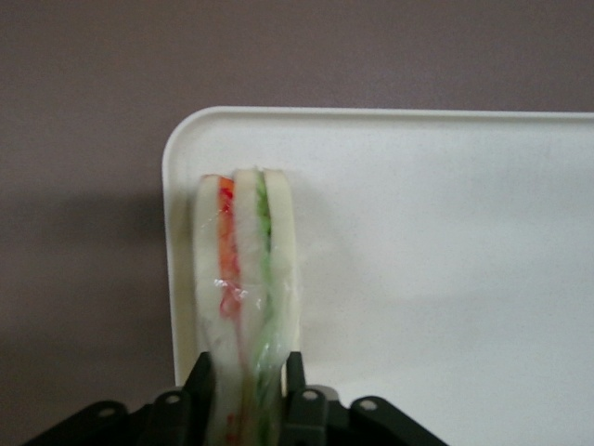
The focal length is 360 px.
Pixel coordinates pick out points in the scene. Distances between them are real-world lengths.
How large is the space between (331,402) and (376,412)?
0.062 ft

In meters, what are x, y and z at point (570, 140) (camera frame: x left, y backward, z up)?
(-0.170, -0.225, 0.055)

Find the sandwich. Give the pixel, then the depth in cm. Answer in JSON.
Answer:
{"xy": [246, 278], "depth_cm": 14.8}

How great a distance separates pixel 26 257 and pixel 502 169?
29.4cm

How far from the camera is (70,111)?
0.202 meters

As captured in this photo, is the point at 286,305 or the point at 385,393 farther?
the point at 385,393

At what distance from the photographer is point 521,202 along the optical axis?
22.8 centimetres

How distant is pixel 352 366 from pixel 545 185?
0.170 m

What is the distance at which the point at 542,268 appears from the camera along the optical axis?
23.5 cm

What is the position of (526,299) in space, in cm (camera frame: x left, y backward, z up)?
(-15.1, -23.7, -4.8)

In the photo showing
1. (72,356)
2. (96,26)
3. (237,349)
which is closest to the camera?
(237,349)

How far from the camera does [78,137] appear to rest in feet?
0.671

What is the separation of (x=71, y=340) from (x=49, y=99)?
14.3cm

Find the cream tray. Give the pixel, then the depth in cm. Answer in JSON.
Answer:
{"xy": [445, 261], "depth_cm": 22.9}

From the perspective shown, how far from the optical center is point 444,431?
0.808 feet

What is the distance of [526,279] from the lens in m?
0.235

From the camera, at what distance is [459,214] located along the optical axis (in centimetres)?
22.6

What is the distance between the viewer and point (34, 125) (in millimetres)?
202

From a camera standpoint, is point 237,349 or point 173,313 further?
point 173,313
